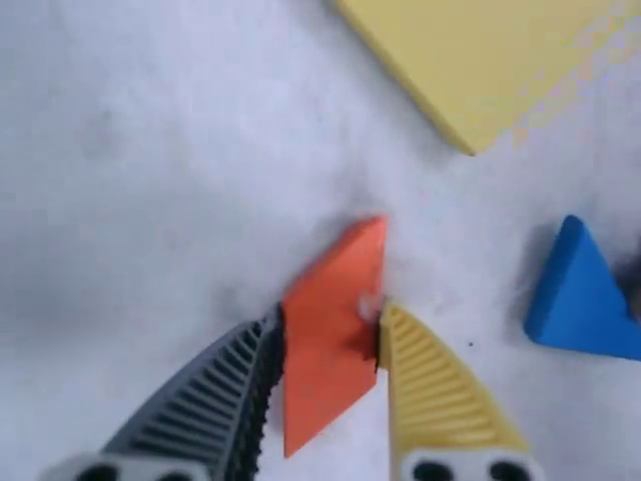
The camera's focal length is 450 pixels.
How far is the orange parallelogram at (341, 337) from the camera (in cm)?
11.4
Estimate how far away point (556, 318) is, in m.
0.108
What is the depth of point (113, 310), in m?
0.115
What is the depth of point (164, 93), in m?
0.097
